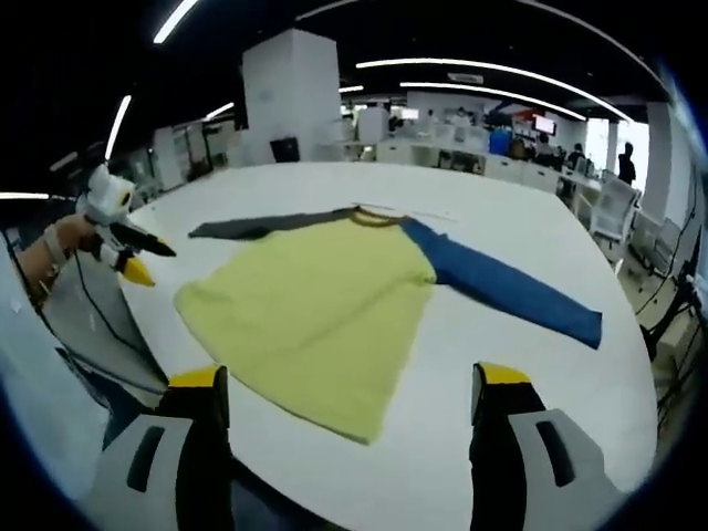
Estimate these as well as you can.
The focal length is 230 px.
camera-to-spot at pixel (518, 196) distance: 26.4 inches
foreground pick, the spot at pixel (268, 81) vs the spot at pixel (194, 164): the spot at pixel (268, 81)
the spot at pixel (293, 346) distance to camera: 9.9 inches
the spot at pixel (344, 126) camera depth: 95.2 inches
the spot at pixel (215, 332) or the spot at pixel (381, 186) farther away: the spot at pixel (381, 186)
